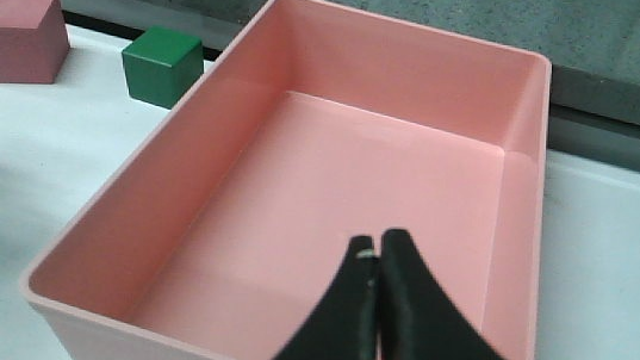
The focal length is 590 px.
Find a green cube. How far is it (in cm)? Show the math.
Location: (162, 62)
Endpoints: (150, 103), (171, 29)
Size in pixels = sqrt((171 - 150)^2 + (103 - 29)^2) = 77 px
Real size ≈ 6.9 cm
Depth = focal length * real size / size in pixels = 590 * 6.9 / 77 = 52.9 cm
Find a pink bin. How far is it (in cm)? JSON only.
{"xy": [342, 122], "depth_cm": 53.4}
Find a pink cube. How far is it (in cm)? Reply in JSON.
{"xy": [32, 29], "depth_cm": 49.6}
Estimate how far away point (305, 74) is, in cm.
54.4
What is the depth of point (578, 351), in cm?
39.5
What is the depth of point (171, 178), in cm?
38.1
